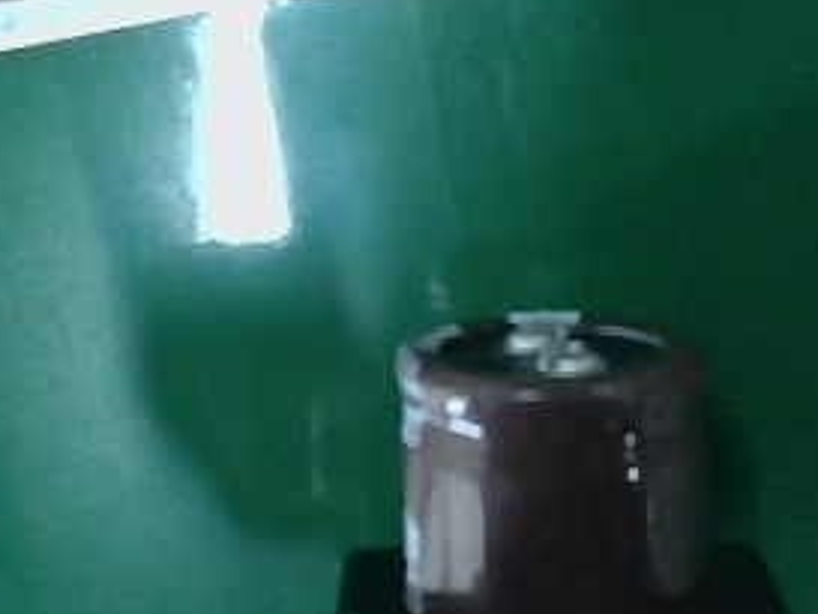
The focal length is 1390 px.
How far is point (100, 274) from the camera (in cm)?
16.1
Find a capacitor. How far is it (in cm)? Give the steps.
Location: (555, 423)
Opposite edges: (404, 585), (695, 578)
Span in the image = √((695 − 404)² + (585 − 578)²) = 291 px
Actual span ≈ 2.9 cm
Distance = focal length × actual span ÷ span in the image = 1390 × 2.9 ÷ 291 = 13.9 cm
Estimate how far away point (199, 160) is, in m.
0.159
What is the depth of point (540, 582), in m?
0.132
